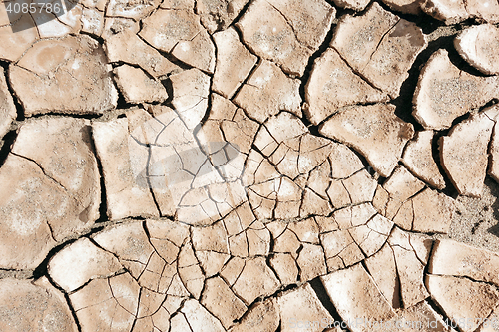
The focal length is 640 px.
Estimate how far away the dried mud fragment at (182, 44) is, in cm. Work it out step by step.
Edge pixels: (142, 20), (214, 57)
True size ≈ 9.2 cm
Apparent size = sqrt((214 - 142)^2 + (57 - 20)^2) = 81 px
Distance = focal length * true size / apparent size = 640 * 9.2 / 81 = 72.7 cm
